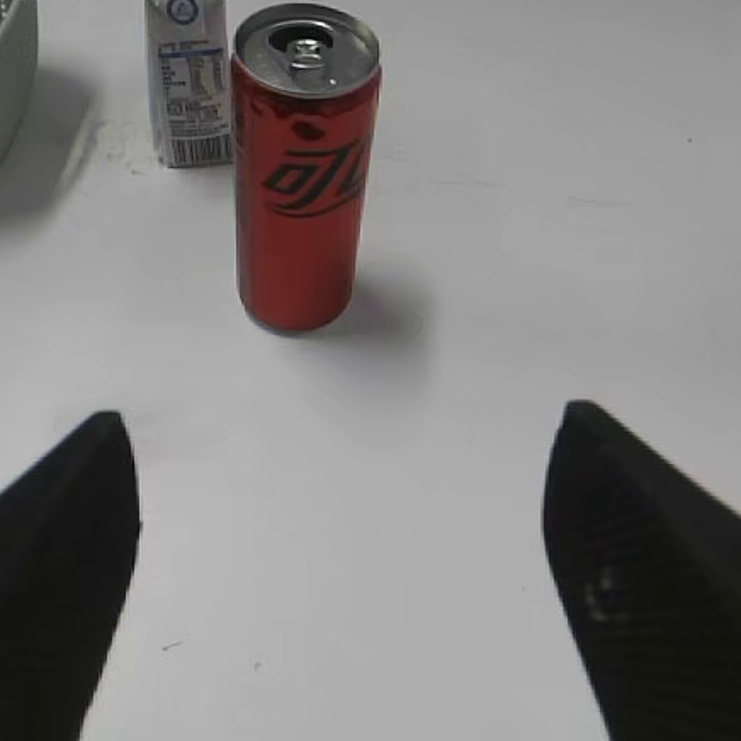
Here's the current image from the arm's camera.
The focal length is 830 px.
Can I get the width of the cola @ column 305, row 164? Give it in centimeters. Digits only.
5
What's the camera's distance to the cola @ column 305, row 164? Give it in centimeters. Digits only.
30
